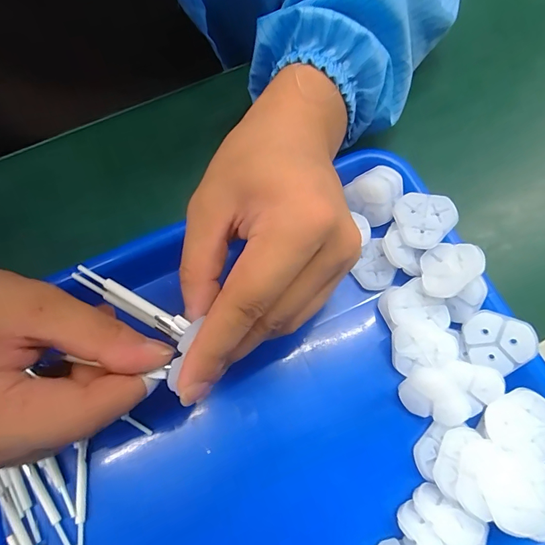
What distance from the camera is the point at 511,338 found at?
0.725ft

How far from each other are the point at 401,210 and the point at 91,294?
7.50 inches

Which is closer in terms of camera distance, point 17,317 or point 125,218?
point 17,317

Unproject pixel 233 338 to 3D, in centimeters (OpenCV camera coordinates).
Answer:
(-1.6, 2.8, 16.0)

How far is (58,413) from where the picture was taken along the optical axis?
146 millimetres

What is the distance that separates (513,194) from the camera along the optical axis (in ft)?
0.955

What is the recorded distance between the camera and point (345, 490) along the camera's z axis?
0.790 ft

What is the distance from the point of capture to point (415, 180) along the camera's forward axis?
10.20 inches

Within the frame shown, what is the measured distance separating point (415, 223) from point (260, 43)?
14.4cm

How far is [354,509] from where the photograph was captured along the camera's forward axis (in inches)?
9.22

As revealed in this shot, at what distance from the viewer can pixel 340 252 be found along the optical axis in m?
0.171

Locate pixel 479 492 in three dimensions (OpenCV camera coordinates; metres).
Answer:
(0.106, 0.112, 0.196)

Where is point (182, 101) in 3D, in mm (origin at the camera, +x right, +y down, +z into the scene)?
(-72, -138, 309)

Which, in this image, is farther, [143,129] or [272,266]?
[143,129]

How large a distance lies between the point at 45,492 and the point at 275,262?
0.192 meters

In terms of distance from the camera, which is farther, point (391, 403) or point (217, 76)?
point (217, 76)

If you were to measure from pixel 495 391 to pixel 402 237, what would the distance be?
104 millimetres

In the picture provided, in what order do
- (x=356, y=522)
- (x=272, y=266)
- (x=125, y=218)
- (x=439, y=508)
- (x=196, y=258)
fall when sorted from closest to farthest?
(x=272, y=266), (x=196, y=258), (x=439, y=508), (x=356, y=522), (x=125, y=218)

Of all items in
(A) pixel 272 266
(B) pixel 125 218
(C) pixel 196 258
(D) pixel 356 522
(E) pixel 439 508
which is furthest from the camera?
(B) pixel 125 218

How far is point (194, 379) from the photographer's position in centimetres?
15.9

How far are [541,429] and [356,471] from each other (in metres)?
0.107

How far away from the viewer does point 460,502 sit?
0.659ft
